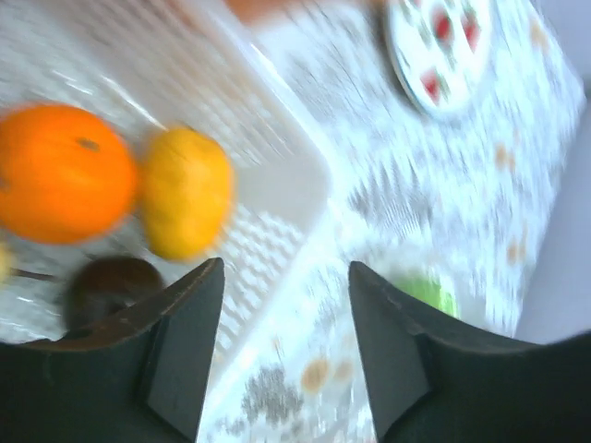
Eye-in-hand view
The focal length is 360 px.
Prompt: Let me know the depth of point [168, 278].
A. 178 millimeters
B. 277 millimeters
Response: B

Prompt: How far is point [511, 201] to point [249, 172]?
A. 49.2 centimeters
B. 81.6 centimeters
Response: A

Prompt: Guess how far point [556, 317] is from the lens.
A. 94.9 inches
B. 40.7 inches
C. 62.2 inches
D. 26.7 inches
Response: D

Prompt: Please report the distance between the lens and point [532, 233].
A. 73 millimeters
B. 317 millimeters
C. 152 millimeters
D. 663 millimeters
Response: D

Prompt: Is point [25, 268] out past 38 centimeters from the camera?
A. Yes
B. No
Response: B

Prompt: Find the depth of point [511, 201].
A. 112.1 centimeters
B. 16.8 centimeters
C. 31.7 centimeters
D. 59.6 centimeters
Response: D

